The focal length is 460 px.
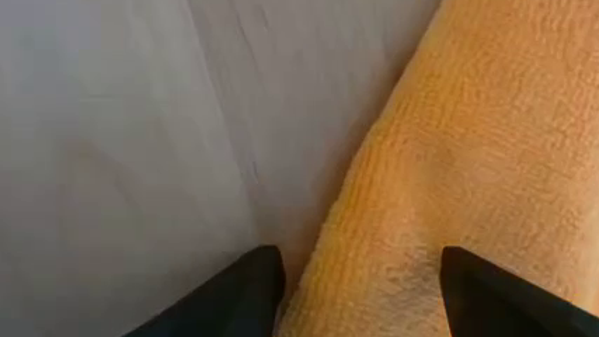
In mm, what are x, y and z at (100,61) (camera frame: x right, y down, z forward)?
(-38, -21, 92)

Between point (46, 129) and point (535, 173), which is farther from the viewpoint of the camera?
point (535, 173)

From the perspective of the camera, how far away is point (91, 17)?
0.091 metres

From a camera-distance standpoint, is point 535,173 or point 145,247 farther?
point 535,173

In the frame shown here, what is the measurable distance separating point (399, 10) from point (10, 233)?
0.328ft

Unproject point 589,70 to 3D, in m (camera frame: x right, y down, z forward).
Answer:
(0.082, -0.027, 0.124)

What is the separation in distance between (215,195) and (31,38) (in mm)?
45

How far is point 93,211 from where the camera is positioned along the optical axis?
0.091 m

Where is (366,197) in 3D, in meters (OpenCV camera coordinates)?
(0.016, 0.007, 0.108)

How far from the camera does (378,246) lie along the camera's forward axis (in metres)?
0.107

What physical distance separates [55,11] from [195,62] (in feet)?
0.087

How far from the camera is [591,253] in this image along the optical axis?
125mm

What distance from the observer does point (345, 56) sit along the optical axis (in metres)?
0.112

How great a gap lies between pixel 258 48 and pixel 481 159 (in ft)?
0.206

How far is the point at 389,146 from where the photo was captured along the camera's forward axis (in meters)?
0.111

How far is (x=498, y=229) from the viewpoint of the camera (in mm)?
117

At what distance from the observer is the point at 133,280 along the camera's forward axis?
0.307ft

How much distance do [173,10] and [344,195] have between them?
55mm

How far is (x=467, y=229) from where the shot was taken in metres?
0.115
